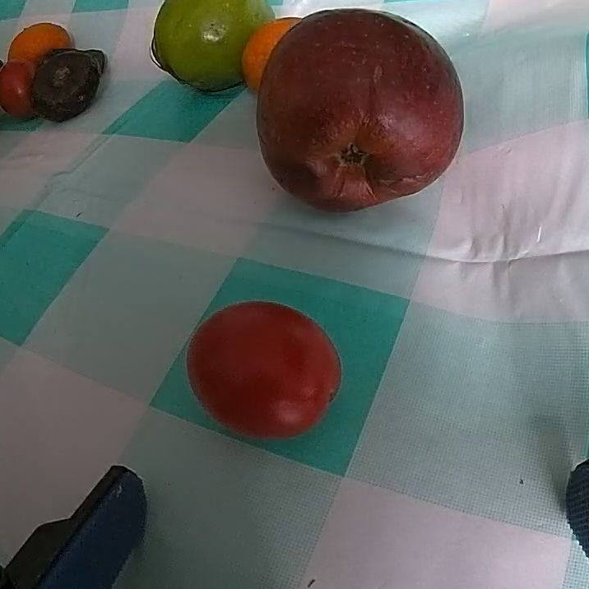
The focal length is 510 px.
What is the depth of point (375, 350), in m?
0.133
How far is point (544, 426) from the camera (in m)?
0.113
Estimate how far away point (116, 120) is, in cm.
21.5
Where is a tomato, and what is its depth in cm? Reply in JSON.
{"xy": [262, 368], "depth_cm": 10.1}
